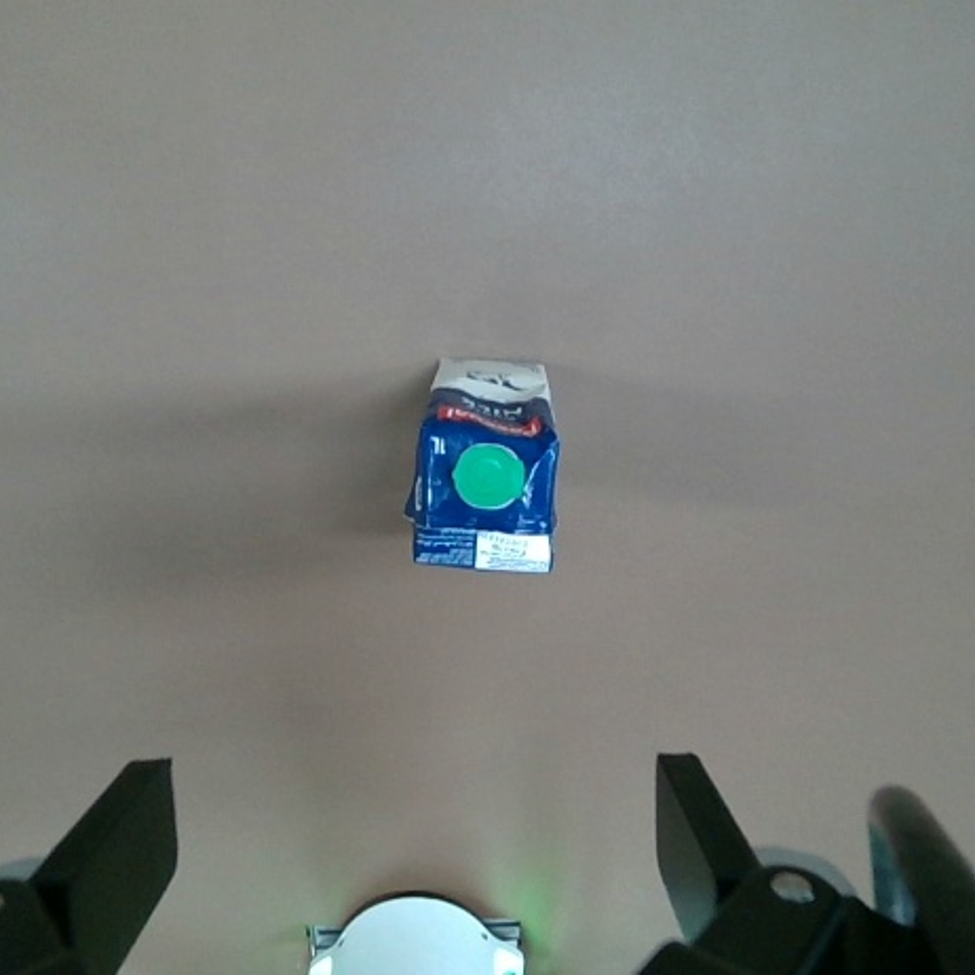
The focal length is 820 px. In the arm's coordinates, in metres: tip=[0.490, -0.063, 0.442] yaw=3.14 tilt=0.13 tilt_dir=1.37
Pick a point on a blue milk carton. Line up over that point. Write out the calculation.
Blue milk carton: pixel (480, 501)
Spot straight below the gripper: (454, 473)
Error right in the picture: about 0.012 m
Error up in the picture: about -0.013 m
Picture right, in the arm's axes = (cos(yaw), sin(yaw)) = (cos(3.14), sin(3.14)) = (-1.000, 0.002)
Picture up, in the arm's axes = (-sin(yaw), cos(yaw)) = (-0.002, -1.000)
Move = error right * picture right + error up * picture up = 0.012 * (-1.000, 0.002) + (-0.013) * (-0.002, -1.000) = (-0.012, 0.013) m
Goal = tip + move = (0.490, -0.063) + (-0.012, 0.013) = (0.478, -0.050) m
Distance to move = sqrt((-0.012)^2 + 0.013^2) = 0.018 m
Lined up before the move (within 0.02 m)? 0.018 < 0.02, so yes
